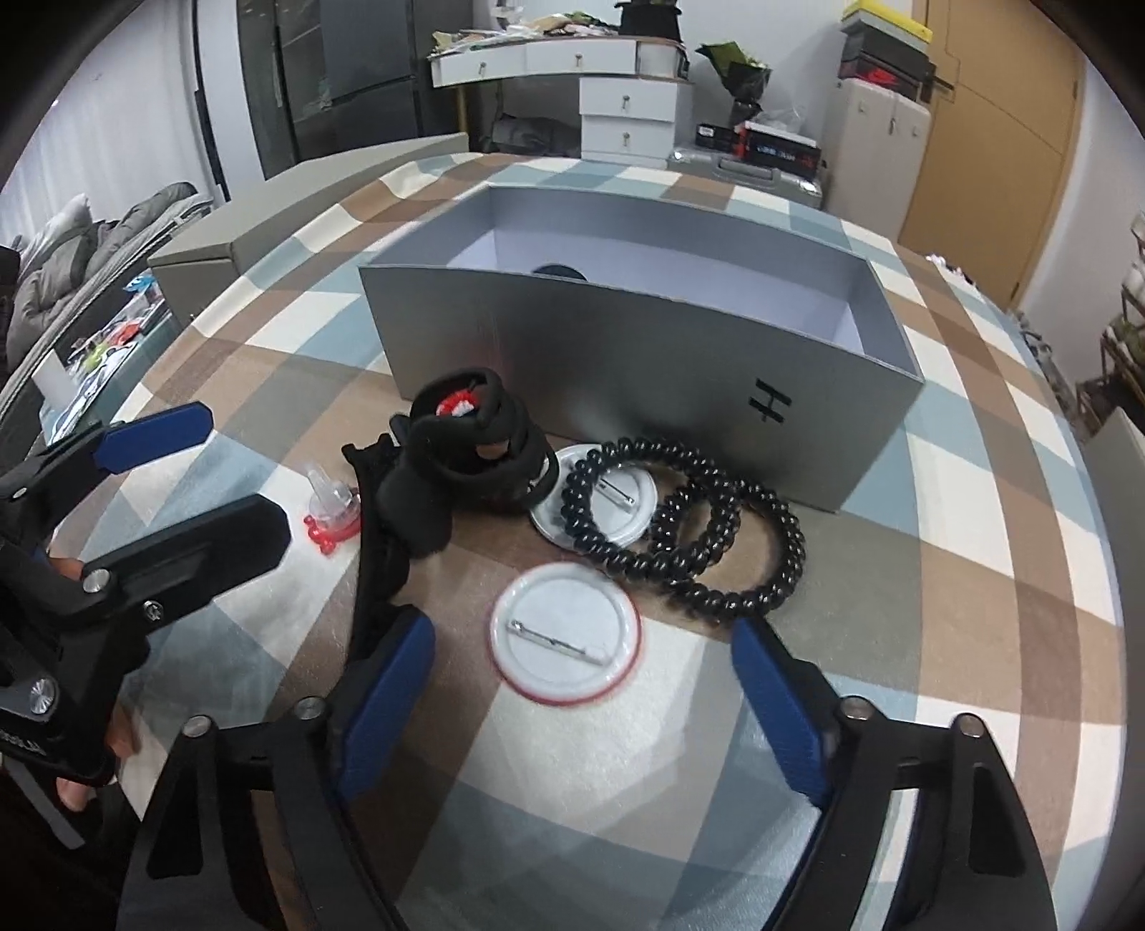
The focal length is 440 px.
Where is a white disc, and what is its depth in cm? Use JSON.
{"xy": [574, 644], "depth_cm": 11.8}
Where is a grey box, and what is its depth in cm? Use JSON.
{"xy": [737, 337], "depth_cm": 10.6}
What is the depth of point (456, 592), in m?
0.126
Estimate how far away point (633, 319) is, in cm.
11.2
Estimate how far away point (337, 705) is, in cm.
6.8
